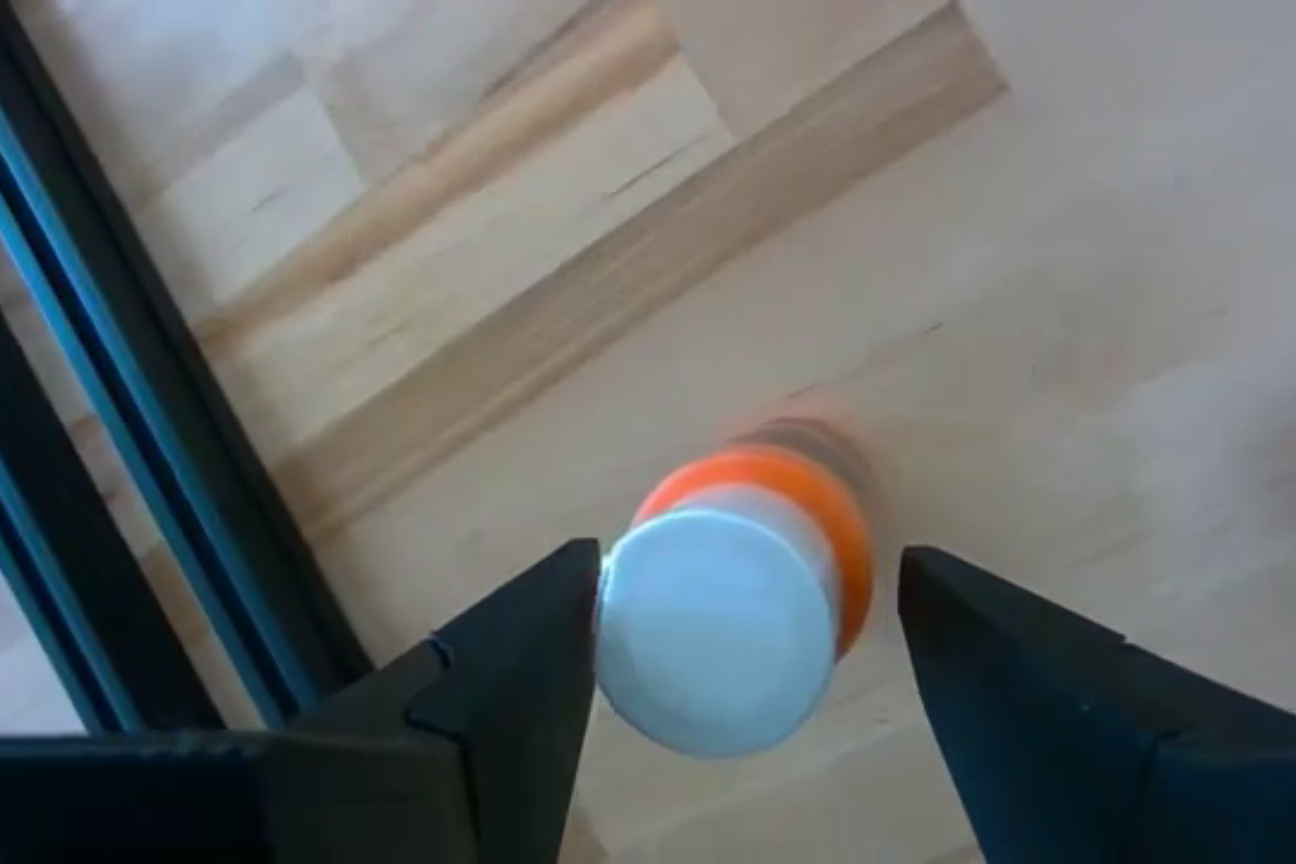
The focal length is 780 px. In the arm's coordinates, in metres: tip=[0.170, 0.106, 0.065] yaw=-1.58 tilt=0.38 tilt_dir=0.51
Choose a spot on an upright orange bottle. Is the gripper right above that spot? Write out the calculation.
Upright orange bottle: pixel (742, 606)
Where the gripper would land: (753, 575)
Error right in the image ≈ 0.002 m
Error up in the image ≈ 0.002 m
Image right, in the arm's axes = (cos(yaw), sin(yaw)) = (cos(-1.58), sin(-1.58)) = (-0.009, -1.000)
Image up, in the arm's axes = (-sin(yaw), cos(yaw)) = (1.000, -0.009)
Move = error right × image right + error up × image up = 0.002 × (-0.009, -1.000) + 0.002 × (1.000, -0.009) = (0.002, -0.002) m
Target = tip + move = (0.170, 0.106) + (0.002, -0.002) = (0.172, 0.104) m
Length of the move = √(0.002² + (-0.002)²) = 0.003 m
Lined up (within 0.02 m)? 0.003 < 0.02, so yes
